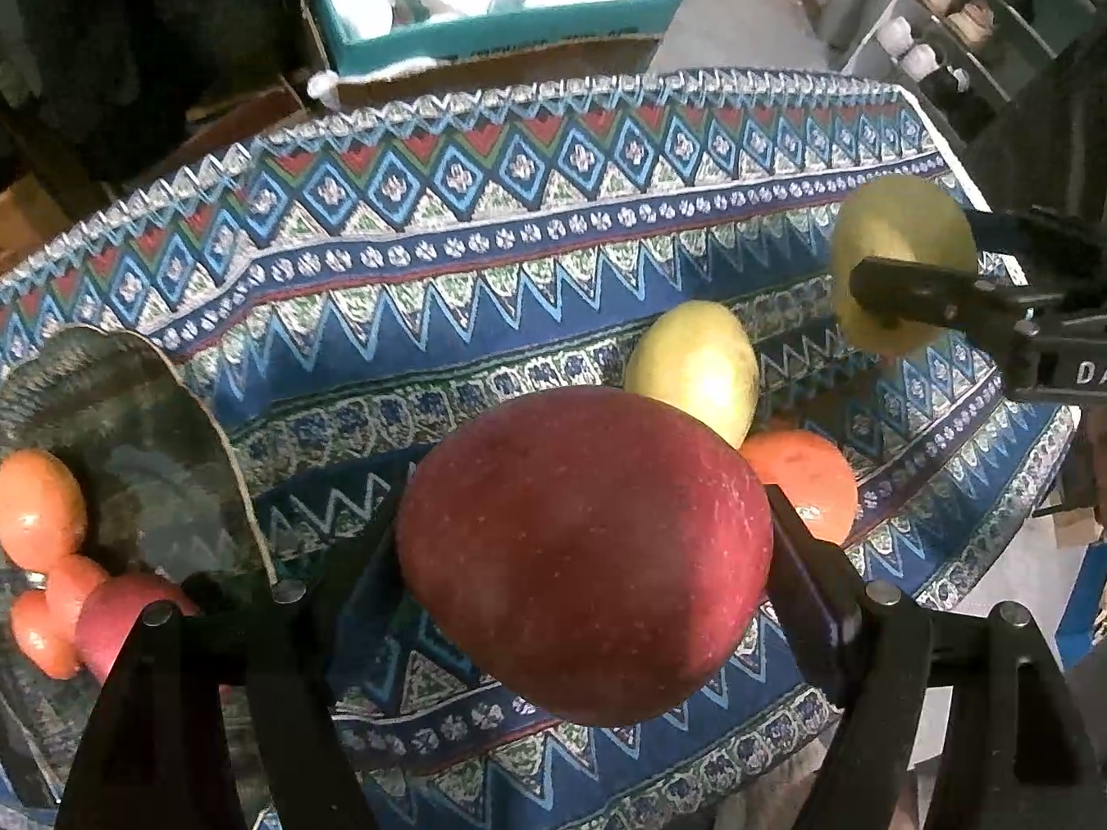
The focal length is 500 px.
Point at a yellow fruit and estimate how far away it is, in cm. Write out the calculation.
Location: (698, 362)
Opposite edges: (646, 333), (758, 391)
Size in pixels = √((758 - 646)² + (391 - 333)²) = 126 px
True size ≈ 5.4 cm
Distance = focal length × true size / size in pixels = 500 × 5.4 / 126 = 21.4 cm
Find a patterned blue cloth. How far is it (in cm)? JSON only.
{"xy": [356, 281], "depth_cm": 21.3}
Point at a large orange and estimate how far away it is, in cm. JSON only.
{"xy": [816, 477], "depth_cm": 19.2}
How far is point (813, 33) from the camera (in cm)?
118.0
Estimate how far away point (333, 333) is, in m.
0.20
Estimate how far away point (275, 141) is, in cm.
21.7
